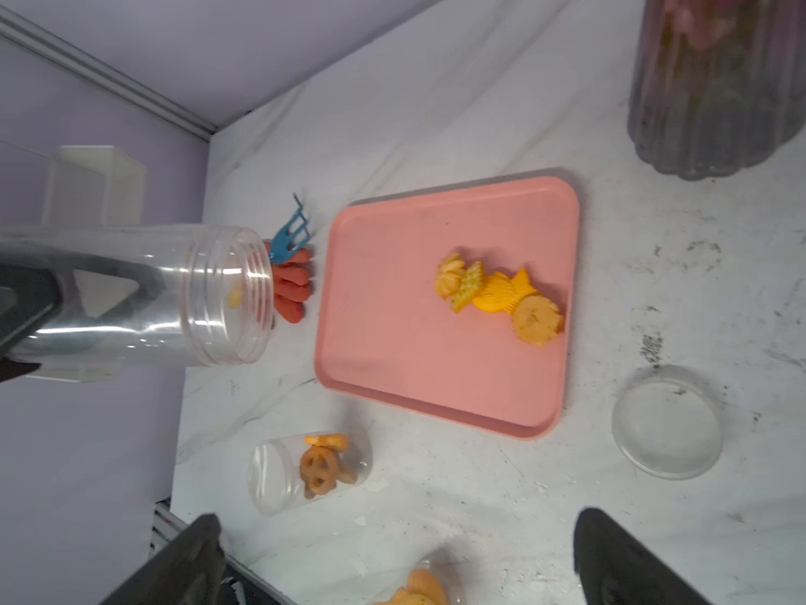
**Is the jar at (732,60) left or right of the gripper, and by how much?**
right by 16.4 centimetres

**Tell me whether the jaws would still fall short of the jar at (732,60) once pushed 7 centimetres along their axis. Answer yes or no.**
yes

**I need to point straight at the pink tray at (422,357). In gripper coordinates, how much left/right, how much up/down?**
right by 2.6 centimetres; down by 12.5 centimetres

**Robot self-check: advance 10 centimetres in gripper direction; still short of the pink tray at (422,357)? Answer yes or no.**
yes

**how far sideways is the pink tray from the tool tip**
right by 2.6 centimetres

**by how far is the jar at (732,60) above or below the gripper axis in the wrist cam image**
up by 11.4 centimetres

